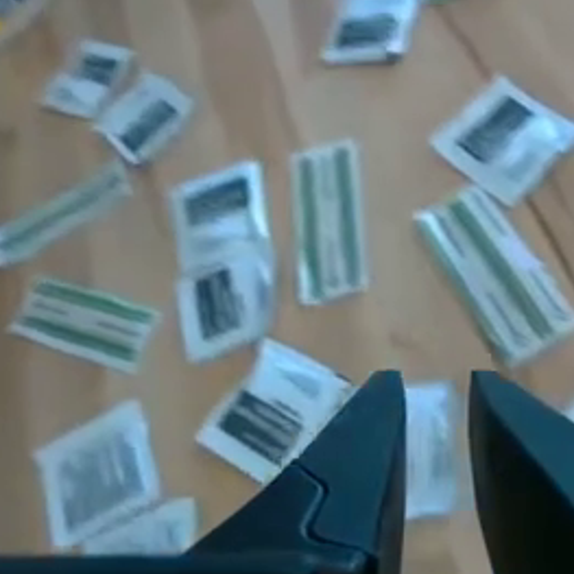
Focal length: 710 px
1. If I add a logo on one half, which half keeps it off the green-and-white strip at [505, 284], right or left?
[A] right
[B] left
B
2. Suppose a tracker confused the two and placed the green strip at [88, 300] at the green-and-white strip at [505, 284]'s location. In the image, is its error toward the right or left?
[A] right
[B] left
A
